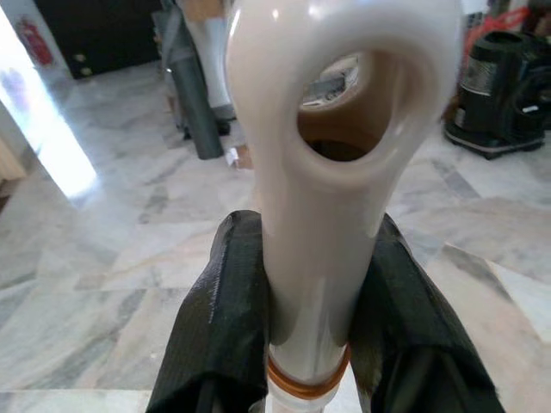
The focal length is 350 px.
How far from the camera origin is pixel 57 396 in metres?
0.84

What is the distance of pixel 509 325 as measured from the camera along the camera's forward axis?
84.1 cm

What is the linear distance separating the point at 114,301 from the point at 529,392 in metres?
1.07

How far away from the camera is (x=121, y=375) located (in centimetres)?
86.0

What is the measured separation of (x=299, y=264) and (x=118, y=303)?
1.12m

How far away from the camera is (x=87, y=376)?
0.87 m

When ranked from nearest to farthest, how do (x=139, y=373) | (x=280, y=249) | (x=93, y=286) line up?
(x=280, y=249) < (x=139, y=373) < (x=93, y=286)

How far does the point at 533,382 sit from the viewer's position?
757 mm

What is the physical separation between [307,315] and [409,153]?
0.121 ft

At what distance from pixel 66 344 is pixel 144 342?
222 mm

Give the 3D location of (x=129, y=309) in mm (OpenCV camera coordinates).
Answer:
(-434, 303, 1014)

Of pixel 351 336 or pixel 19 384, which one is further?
pixel 19 384

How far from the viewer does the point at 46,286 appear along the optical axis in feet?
3.70

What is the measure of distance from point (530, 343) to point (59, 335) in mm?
1204

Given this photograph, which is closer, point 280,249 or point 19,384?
point 280,249

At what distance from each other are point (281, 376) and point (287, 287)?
3.0 centimetres

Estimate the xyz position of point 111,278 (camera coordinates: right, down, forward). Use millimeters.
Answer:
(-538, 235, 1120)

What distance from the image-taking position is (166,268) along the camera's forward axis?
3.680 feet

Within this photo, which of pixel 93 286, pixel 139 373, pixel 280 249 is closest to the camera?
pixel 280 249

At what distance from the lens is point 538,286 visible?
2.965 feet

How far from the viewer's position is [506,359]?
0.79 meters

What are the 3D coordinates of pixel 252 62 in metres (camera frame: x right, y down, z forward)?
(-0.005, -0.026, 0.063)
